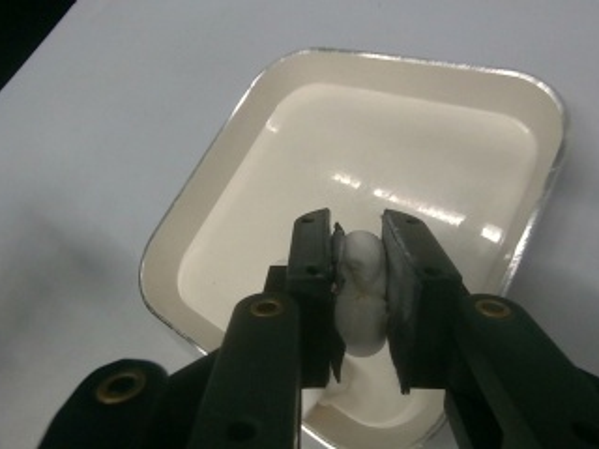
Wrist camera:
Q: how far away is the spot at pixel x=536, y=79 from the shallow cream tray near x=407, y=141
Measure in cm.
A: 5.5
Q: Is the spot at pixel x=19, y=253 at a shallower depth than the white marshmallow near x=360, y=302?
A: No
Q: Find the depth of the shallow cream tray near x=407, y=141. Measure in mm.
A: 181
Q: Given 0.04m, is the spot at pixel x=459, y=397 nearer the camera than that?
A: No
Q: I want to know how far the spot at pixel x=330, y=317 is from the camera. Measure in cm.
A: 8.1
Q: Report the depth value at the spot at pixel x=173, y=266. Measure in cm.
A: 20.3
